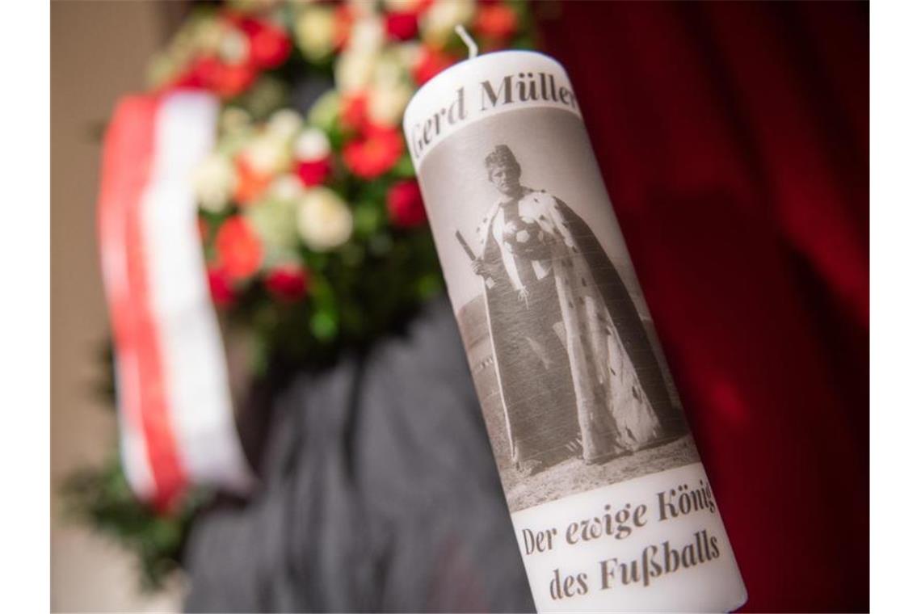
1. Would a ruler show the white rose at (323, 219) as wider than 1.1 in? Reply YES or NO.
YES
2. Tell me how far into the scene the white rose at (323, 219) sits, measured from the camera. Tell me briefly.
Its depth is about 33.1 in.
